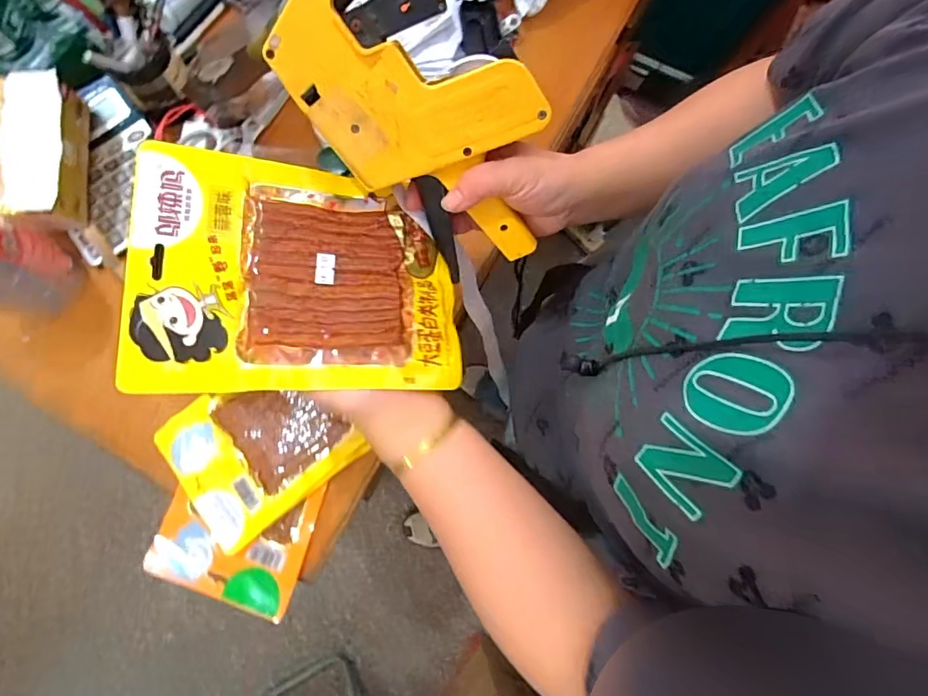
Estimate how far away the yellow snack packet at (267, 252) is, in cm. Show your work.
Endpoints: (122, 283), (454, 285)
True size ≈ 22.8 cm
Size in pixels = √((454 − 122)² + (285 − 283)²) = 332 px
Focal length ≈ 500 px
Depth = focal length × true size / size in pixels = 500 × 22.8 / 332 = 34.3 cm
